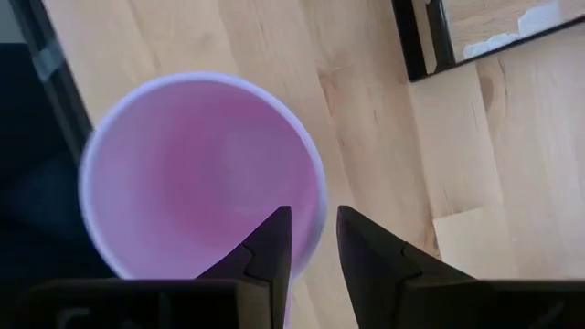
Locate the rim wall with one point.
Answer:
(319, 213)

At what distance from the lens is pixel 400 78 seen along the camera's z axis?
18.4cm

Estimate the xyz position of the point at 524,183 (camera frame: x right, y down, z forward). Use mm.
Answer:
(149, 10, 188)

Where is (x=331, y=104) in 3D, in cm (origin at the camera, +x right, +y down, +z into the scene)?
(2.6, -4.0, 18.8)

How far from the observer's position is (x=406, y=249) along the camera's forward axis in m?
0.071

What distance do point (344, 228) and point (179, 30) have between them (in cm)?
16.7

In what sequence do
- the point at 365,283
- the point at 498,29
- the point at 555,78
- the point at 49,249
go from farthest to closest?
the point at 49,249
the point at 555,78
the point at 498,29
the point at 365,283

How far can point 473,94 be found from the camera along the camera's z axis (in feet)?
0.597

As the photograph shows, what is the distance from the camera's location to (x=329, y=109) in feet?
0.619

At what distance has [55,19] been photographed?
190 millimetres

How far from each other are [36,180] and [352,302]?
0.232m

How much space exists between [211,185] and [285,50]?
0.097 metres

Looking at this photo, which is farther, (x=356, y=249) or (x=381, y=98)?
(x=381, y=98)

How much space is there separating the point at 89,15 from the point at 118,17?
2.0 centimetres

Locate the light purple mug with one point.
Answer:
(192, 174)

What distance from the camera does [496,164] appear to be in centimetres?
18.7

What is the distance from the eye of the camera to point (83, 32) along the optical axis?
191 millimetres

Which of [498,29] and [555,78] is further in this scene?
[555,78]

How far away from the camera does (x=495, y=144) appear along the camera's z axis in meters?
0.185
